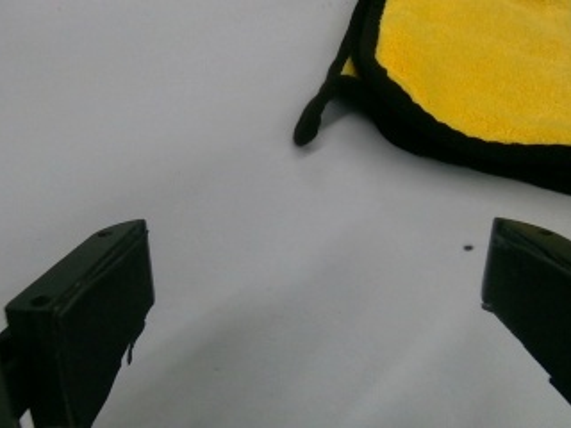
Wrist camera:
The real-world distance between the cloth at (489,81) and point (54,375) is approximately 236 mm.
Point (416,102) lies at roughly 177 mm from the camera.
The cloth at (489,81) appears at a camera distance of 214 mm.
For point (361,207) versus point (54,375), the deeper object is point (361,207).
Between point (464,145) and point (345,350), the greater distance from the camera belongs to point (464,145).
Of point (339,24) and point (272,248), the shallower in depth is point (272,248).
The distance separating point (339,24) and point (464,145) is roughly 139 mm.
